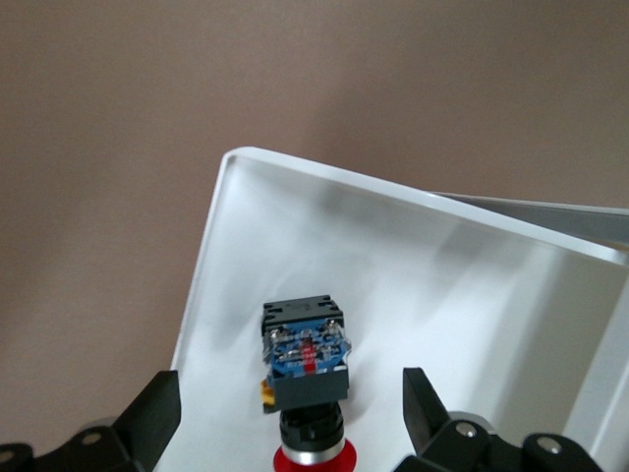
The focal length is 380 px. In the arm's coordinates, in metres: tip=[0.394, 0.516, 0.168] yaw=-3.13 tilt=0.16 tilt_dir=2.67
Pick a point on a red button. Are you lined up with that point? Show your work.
Red button: at (307, 378)
Going straight down, the gripper lands at: (291, 376)
Error right in the image ≈ 0.005 m
Error up in the image ≈ 0.006 m
Image right, in the arm's axes = (cos(yaw), sin(yaw)) = (cos(-3.13), sin(-3.13)) = (-1.000, -0.012)
Image up, in the arm's axes = (-sin(yaw), cos(yaw)) = (0.012, -1.000)
Move = error right × image right + error up × image up = 0.005 × (-1.000, -0.012) + 0.006 × (0.012, -1.000) = (-0.005, -0.006) m
New position = tip + move = (0.394, 0.516) + (-0.005, -0.006) = (0.389, 0.510) m
Distance to move = √((-0.005)² + (-0.006)²) = 0.008 m
Lined up (within 0.02 m)? 0.008 < 0.02, so yes
